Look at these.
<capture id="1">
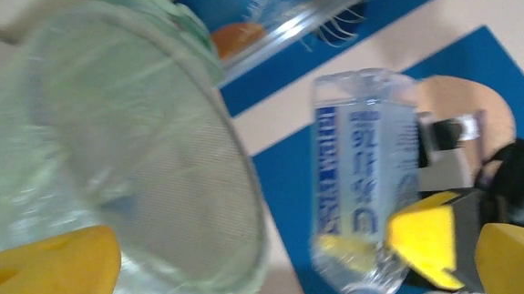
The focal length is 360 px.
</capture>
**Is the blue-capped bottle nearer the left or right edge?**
right

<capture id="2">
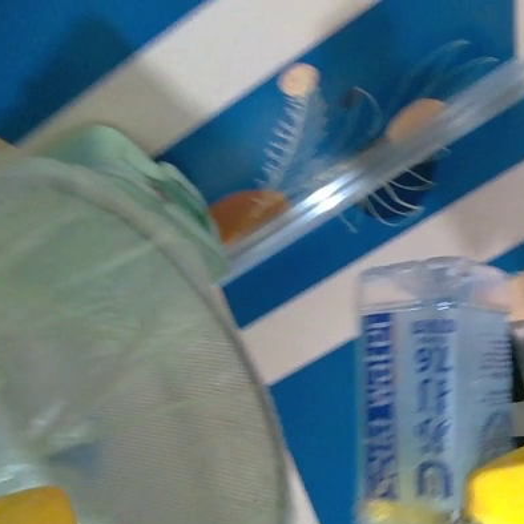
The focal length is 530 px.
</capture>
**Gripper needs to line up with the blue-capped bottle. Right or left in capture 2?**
right

